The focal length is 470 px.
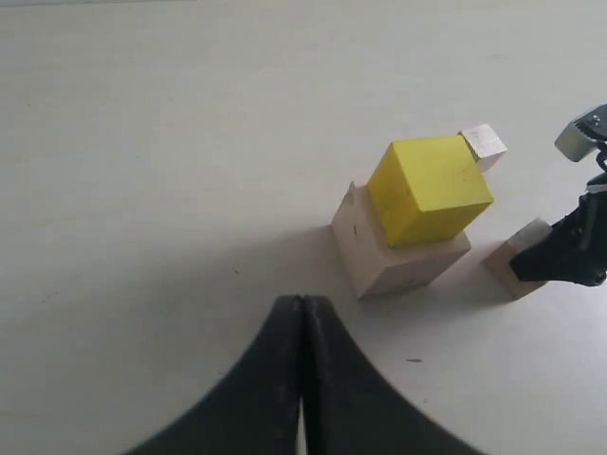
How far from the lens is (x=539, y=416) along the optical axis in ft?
1.305

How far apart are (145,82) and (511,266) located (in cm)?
41.4

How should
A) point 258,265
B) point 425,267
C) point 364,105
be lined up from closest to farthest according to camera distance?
1. point 425,267
2. point 258,265
3. point 364,105

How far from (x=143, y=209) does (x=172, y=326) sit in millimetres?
114

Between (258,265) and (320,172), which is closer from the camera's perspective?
(258,265)

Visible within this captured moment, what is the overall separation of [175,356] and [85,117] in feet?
0.844

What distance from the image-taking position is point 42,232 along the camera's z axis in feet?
1.312

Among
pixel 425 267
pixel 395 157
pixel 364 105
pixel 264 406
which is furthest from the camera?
pixel 364 105

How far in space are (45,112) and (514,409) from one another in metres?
0.508

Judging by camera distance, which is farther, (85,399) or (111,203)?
(111,203)

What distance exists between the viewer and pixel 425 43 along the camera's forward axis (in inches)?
24.67

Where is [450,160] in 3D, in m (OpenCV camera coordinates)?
(0.108, -0.033, 0.340)

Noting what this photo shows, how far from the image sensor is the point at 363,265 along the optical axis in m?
0.398

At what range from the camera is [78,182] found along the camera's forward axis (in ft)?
1.412

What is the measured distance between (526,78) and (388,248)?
40.7 cm

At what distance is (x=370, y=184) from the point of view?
38.2 cm

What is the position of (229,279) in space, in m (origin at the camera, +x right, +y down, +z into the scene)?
(-0.063, 0.064, 0.409)

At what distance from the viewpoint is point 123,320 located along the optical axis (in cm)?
37.5

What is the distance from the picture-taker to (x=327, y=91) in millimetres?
549

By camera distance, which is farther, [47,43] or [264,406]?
[47,43]

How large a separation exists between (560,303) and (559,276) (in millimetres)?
92

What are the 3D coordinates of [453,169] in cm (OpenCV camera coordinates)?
(10.9, -2.7, 33.6)

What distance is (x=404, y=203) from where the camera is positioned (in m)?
0.332
